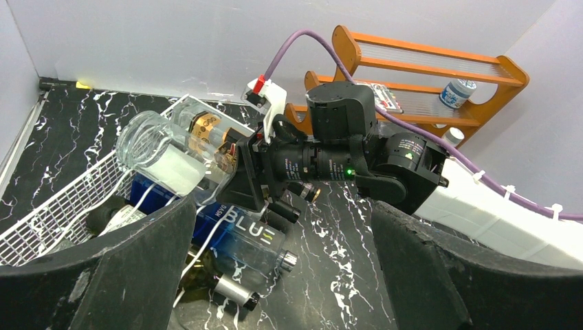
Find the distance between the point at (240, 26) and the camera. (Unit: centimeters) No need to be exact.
about 67 centimeters
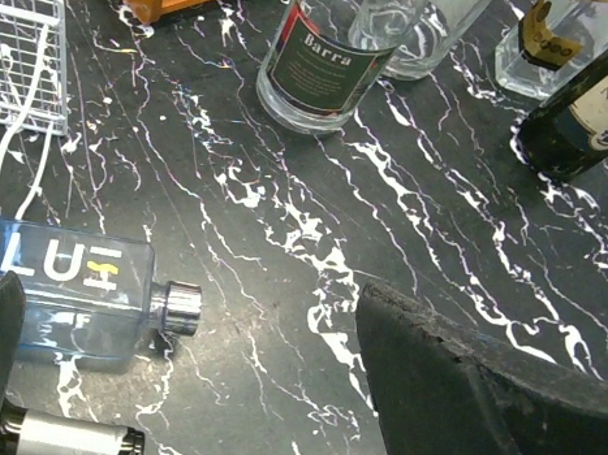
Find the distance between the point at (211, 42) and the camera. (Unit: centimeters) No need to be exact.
about 52 centimeters
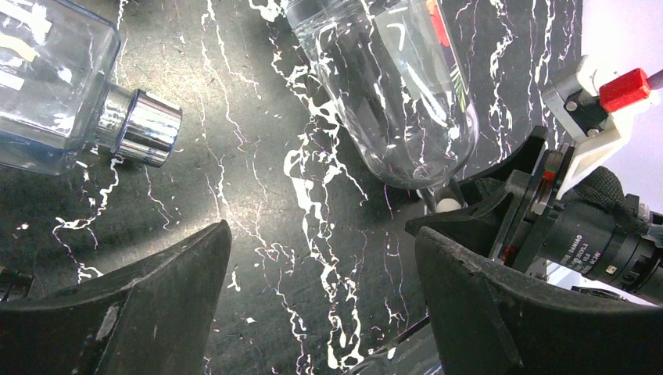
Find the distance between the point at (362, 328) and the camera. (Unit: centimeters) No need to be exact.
about 32 centimeters
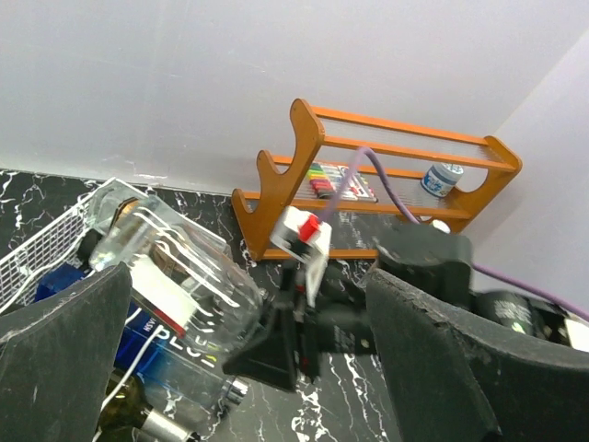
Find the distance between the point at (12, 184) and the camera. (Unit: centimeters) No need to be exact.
about 67 centimeters
